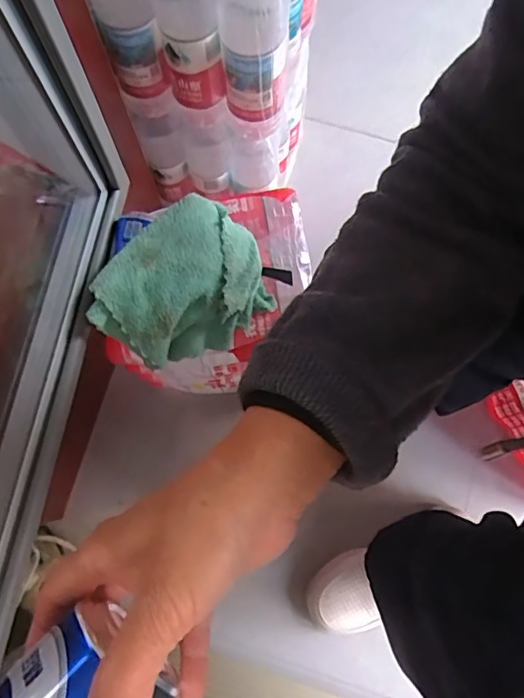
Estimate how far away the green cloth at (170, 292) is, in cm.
50.1
